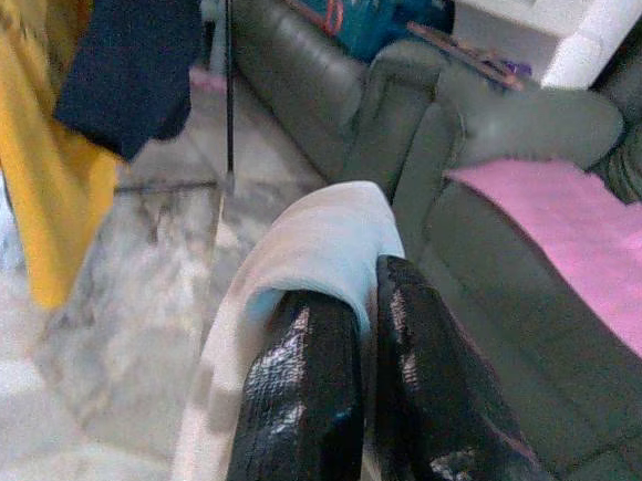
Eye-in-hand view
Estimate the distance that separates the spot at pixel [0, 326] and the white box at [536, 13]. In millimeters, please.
1215
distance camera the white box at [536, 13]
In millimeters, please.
927
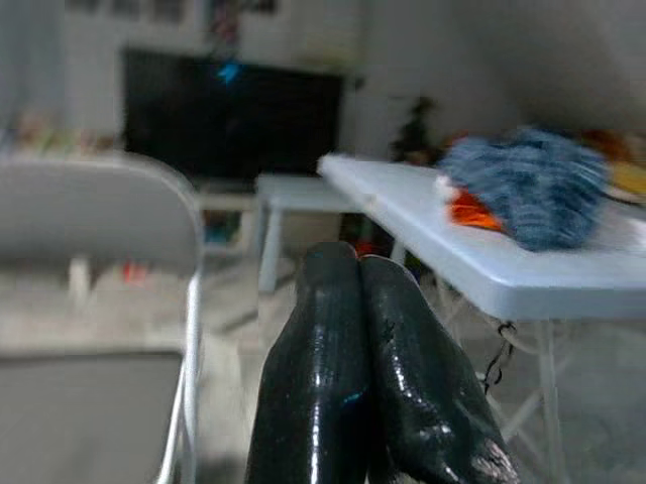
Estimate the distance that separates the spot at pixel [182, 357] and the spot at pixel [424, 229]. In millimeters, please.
509
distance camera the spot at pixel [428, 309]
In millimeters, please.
72
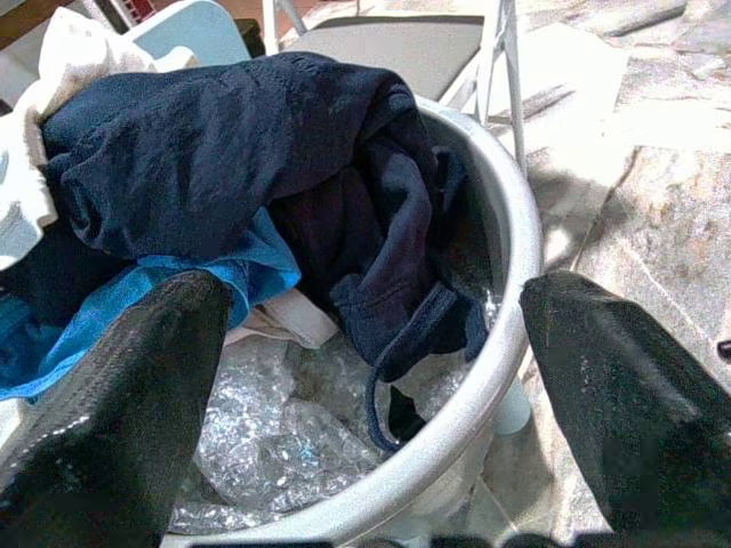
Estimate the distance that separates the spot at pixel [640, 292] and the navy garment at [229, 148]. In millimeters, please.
815
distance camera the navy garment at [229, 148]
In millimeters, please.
164
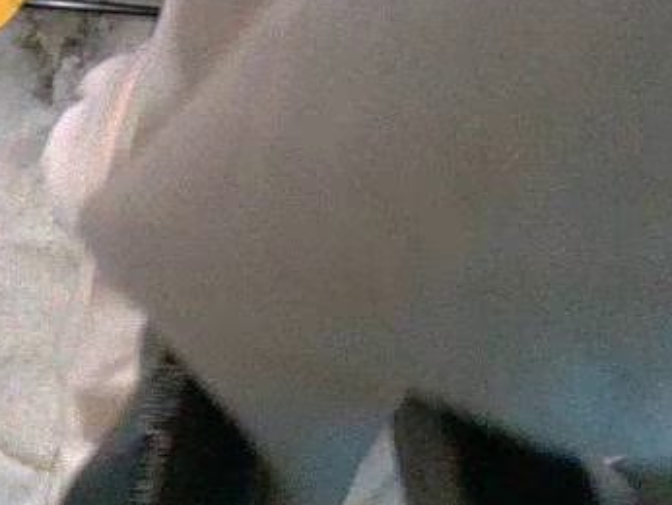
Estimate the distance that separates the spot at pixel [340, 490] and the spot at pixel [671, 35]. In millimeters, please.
47
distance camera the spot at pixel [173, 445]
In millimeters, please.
60
